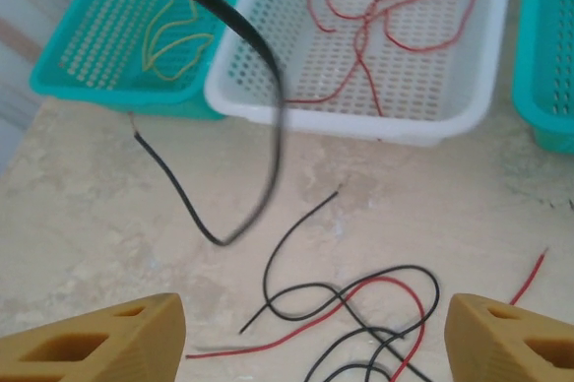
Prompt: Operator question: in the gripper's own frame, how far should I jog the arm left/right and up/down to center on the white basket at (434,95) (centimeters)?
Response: The gripper should go 12.8 centimeters right and 4.3 centimeters down.

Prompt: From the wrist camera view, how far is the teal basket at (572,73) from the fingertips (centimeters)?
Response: Around 41.8 centimeters to the teal basket at (572,73).

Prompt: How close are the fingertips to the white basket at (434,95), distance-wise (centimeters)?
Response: Around 37.3 centimeters to the white basket at (434,95).

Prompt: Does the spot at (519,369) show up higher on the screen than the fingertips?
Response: No.

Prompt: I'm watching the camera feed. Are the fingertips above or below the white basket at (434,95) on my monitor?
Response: In the picture, the fingertips are below the white basket at (434,95).

